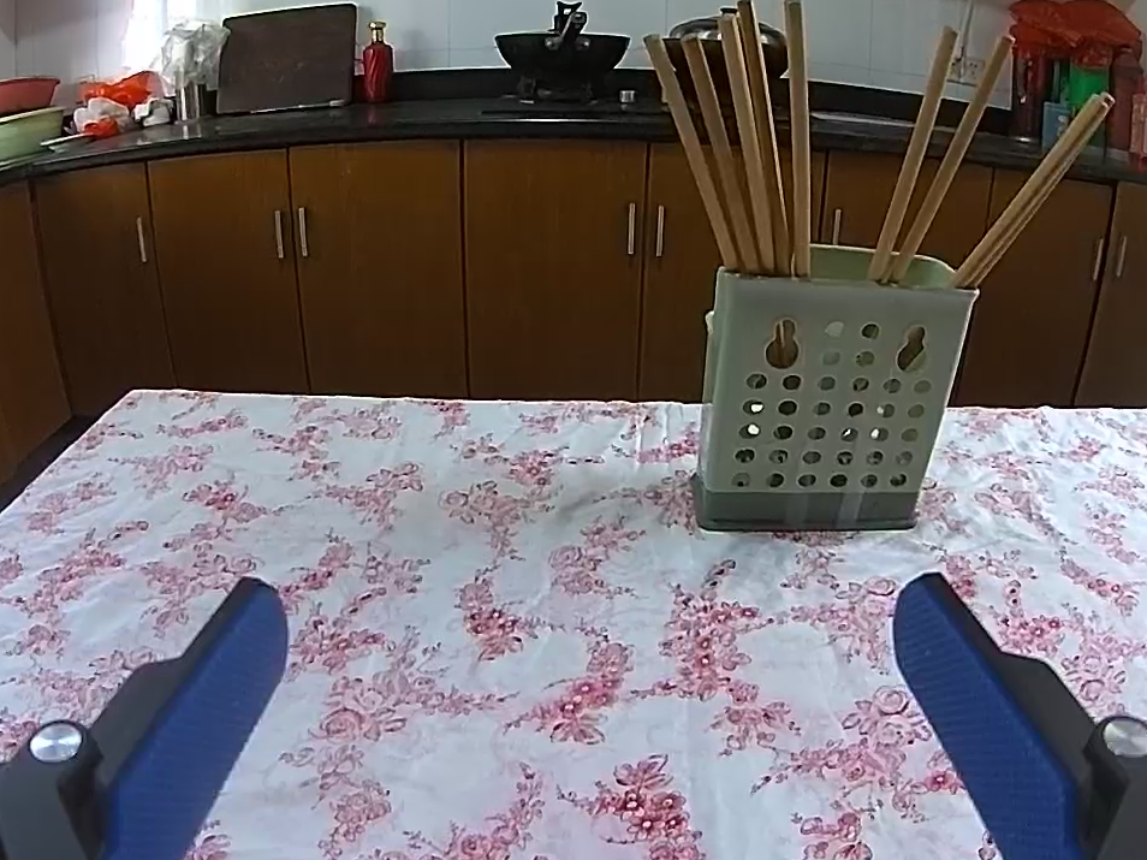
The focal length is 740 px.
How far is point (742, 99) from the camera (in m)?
0.26
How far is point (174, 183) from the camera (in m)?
1.40
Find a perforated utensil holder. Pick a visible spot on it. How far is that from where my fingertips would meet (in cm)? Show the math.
Where the fingertips would meet: pixel (592, 575), depth ~ 13.1 cm
Perforated utensil holder: pixel (827, 375), depth ~ 34.4 cm
Forward = object depth - fingertip depth = 34.4 - 13.1 = 21.3 cm
Right of the fingertips ~ 11.3 cm
Down from the fingertips ~ -3.8 cm
Total distance = sqrt(forward**2 + right**2 + down**2) = sqrt(21.3**2 + 11.3**2 + (-3.8)**2) = 24.4 cm
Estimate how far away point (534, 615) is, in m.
0.32
